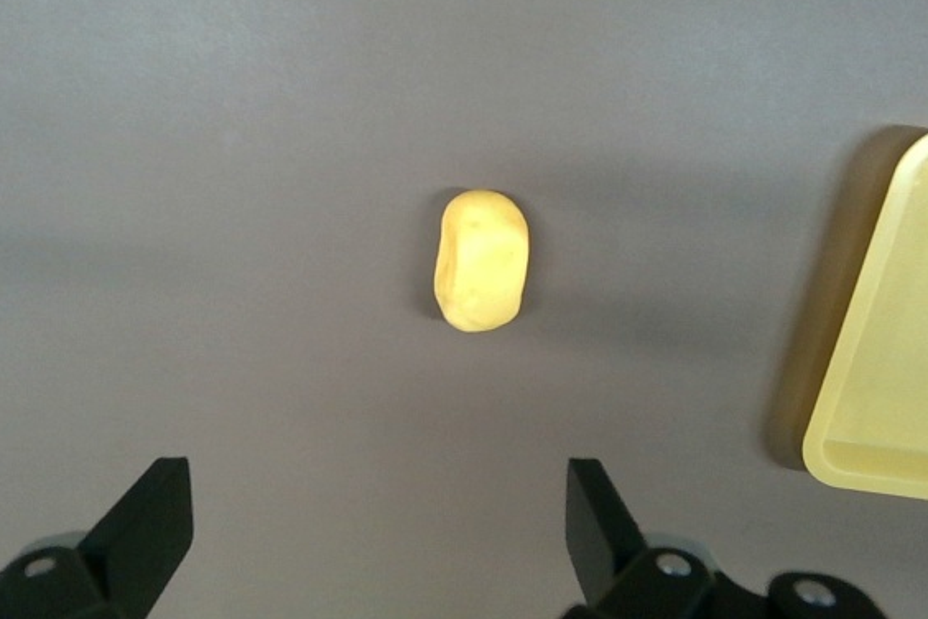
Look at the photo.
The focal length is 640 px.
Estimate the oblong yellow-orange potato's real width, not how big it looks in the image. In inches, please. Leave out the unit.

2.2

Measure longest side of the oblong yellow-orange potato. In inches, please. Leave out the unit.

3.6

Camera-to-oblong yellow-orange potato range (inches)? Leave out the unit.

15.6

